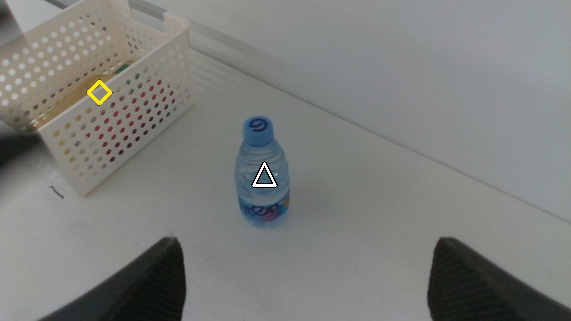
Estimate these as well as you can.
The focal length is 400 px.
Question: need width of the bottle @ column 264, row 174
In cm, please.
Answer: 6.1 cm

